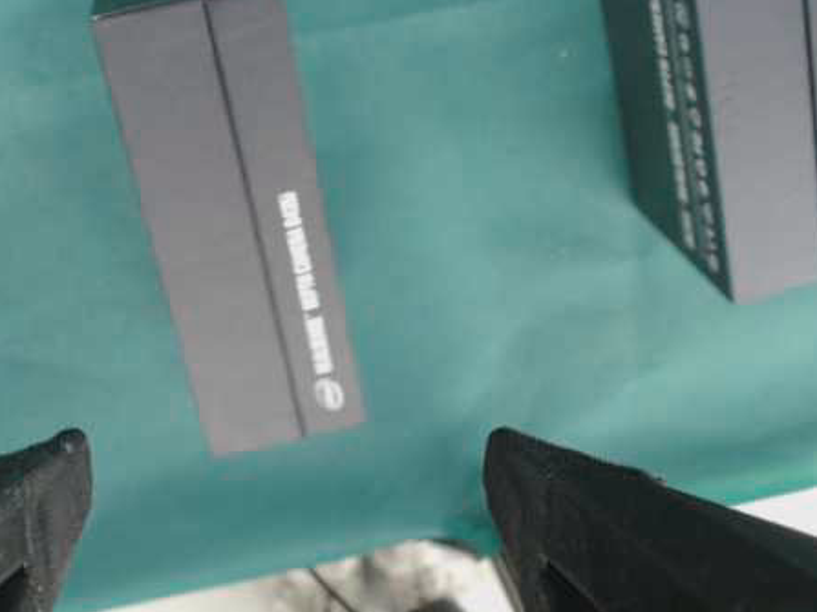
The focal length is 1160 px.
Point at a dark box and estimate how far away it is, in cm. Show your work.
Position in the image: (196, 55)
Edge pixels: (148, 223), (317, 184)
Apparent size = sqrt((317 - 148)^2 + (223 - 184)^2) = 173 px
True size: about 4.9 cm
Distance from the camera = focal length * true size / apparent size = 1160 * 4.9 / 173 = 32.9 cm
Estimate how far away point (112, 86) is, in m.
0.312
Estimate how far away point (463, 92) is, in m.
0.417
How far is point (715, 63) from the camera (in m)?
0.338
